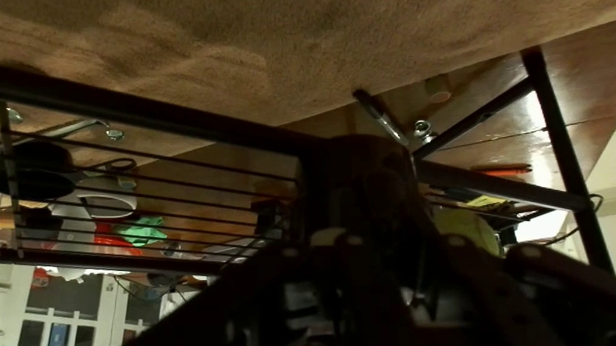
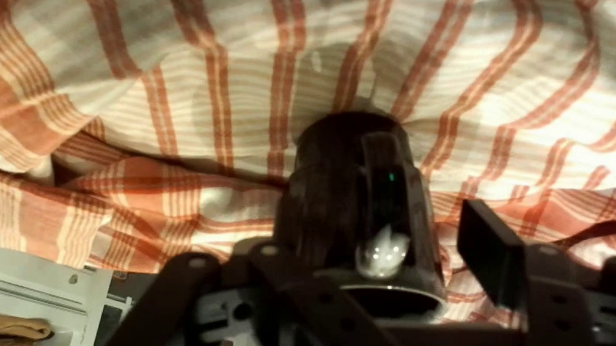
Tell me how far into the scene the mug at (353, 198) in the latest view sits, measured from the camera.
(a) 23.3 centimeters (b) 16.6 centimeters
(b) 16.6 centimeters

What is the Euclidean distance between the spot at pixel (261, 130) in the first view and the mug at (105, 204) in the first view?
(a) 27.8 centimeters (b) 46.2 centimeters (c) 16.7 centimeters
(b) 46.2 centimeters

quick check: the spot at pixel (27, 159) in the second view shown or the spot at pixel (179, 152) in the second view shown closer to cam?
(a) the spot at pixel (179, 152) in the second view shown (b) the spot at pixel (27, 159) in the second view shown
(b) the spot at pixel (27, 159) in the second view shown

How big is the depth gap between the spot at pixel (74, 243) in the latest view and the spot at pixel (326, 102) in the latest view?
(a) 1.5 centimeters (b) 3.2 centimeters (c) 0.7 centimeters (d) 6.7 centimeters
(d) 6.7 centimeters

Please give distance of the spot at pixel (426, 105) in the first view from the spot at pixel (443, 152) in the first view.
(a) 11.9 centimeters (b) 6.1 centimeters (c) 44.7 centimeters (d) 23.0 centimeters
(a) 11.9 centimeters

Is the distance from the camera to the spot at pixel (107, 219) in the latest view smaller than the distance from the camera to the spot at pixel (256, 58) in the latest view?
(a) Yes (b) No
(b) No

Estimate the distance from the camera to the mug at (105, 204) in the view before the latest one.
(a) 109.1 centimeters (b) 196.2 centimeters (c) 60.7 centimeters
(c) 60.7 centimeters

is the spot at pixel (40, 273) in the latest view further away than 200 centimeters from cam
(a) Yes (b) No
(b) No

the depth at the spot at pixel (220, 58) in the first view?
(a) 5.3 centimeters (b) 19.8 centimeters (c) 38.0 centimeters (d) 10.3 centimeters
(c) 38.0 centimeters

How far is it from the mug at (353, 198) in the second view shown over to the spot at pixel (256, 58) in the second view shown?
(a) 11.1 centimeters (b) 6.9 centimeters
(b) 6.9 centimeters

